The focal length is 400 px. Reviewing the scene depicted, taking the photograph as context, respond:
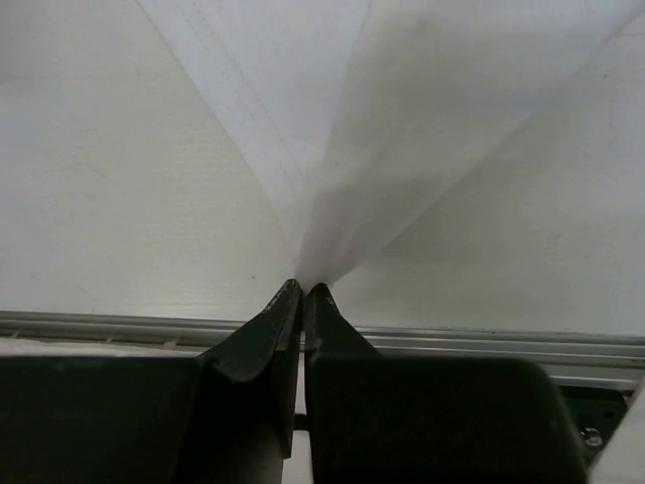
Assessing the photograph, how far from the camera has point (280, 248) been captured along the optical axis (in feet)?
0.77

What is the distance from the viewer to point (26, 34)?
0.18 metres

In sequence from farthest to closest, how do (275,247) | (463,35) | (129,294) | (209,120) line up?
(129,294)
(275,247)
(209,120)
(463,35)

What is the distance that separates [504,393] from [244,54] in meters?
0.17

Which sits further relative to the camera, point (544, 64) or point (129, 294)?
point (129, 294)

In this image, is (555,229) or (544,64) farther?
(555,229)

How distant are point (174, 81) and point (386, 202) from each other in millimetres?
117

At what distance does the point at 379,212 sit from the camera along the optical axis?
8.06 inches

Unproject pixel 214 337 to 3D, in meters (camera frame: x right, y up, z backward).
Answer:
(-0.082, -0.067, -0.296)

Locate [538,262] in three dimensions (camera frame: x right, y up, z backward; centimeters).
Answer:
(11.7, -0.8, -21.2)

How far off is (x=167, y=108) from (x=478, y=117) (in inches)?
5.74

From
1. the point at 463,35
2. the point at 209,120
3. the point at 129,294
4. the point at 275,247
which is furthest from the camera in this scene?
the point at 129,294

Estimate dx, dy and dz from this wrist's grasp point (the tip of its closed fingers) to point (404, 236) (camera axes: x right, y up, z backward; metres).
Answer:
(0.051, 0.023, -0.065)

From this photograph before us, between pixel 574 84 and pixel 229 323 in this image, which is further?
pixel 229 323

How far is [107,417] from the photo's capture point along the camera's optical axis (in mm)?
32

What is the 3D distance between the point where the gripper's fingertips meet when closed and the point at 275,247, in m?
0.09

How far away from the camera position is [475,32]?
151 mm

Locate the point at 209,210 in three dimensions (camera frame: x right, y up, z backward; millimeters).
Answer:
(-65, 21, -225)

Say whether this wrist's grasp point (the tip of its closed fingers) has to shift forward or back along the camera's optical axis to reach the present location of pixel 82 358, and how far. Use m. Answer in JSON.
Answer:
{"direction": "back", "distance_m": 0.113}

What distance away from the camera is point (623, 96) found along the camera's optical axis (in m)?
0.16

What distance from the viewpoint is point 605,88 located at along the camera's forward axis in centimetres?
15.9

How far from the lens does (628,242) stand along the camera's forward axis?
0.647 ft

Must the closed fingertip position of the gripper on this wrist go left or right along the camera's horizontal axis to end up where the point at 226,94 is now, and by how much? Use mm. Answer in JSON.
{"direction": "left", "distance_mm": 39}

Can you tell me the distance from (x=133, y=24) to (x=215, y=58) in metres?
0.04

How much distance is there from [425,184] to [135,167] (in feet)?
0.51

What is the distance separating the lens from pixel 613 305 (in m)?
0.22

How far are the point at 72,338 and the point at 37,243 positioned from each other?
101mm
